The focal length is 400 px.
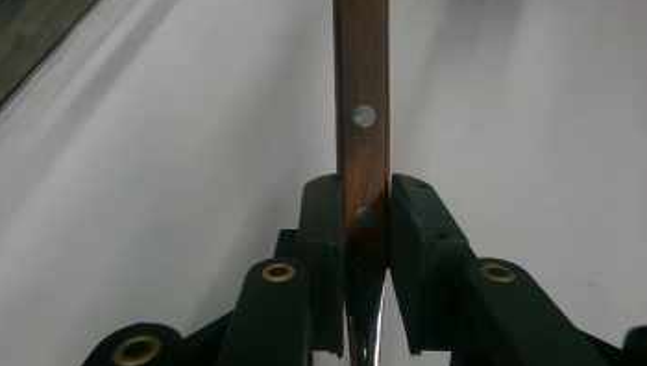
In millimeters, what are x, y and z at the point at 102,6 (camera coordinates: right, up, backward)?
(-99, 79, -180)

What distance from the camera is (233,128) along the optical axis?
0.160 m

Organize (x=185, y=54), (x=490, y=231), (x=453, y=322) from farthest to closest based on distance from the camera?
1. (x=185, y=54)
2. (x=490, y=231)
3. (x=453, y=322)

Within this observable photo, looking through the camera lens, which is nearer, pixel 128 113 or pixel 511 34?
pixel 128 113

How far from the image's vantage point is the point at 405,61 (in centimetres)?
18.3

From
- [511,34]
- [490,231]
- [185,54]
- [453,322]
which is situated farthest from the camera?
[511,34]

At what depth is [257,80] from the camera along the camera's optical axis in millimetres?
171

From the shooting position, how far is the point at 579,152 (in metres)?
0.171

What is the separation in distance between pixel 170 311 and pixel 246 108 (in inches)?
3.24

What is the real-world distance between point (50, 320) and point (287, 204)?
83 mm

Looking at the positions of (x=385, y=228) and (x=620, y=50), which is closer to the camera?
(x=385, y=228)

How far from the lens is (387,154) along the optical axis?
0.092m

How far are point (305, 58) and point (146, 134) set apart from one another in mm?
74

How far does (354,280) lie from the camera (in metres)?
0.092

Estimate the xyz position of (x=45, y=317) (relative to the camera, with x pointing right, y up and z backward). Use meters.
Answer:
(-0.087, -0.042, -0.125)

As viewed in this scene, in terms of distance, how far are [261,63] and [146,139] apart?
5.8 centimetres

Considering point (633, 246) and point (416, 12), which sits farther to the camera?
point (416, 12)

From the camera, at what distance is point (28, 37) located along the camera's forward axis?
6.01 inches

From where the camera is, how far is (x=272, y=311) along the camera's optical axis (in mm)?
60

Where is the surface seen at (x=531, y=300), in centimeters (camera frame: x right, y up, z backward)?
(3.2, -1.8, -6.1)

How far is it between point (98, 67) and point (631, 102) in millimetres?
239

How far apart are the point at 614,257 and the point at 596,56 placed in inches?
4.15

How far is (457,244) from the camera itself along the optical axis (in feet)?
0.237
